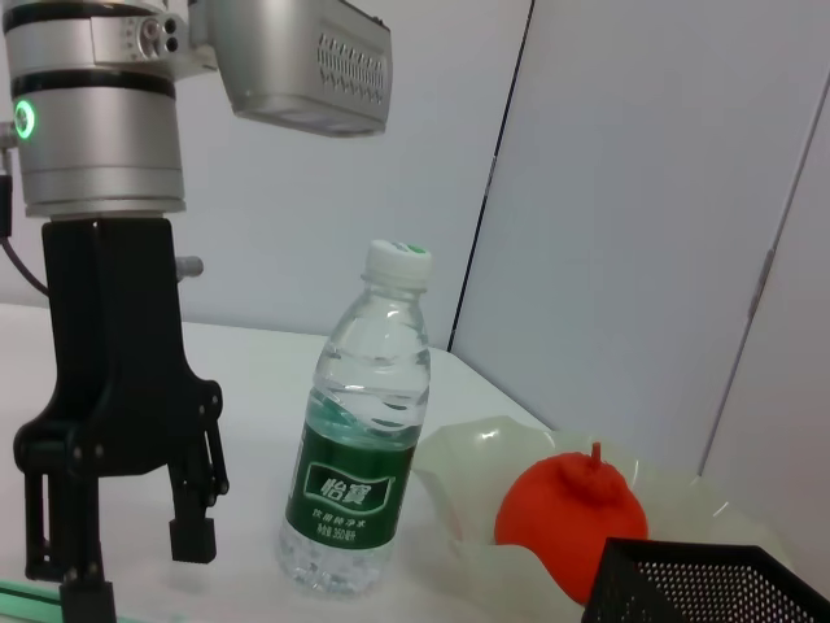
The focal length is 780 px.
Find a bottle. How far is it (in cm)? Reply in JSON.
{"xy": [359, 454], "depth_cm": 38.0}
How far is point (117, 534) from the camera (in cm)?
41.0
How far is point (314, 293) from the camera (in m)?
0.849
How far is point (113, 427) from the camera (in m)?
0.278
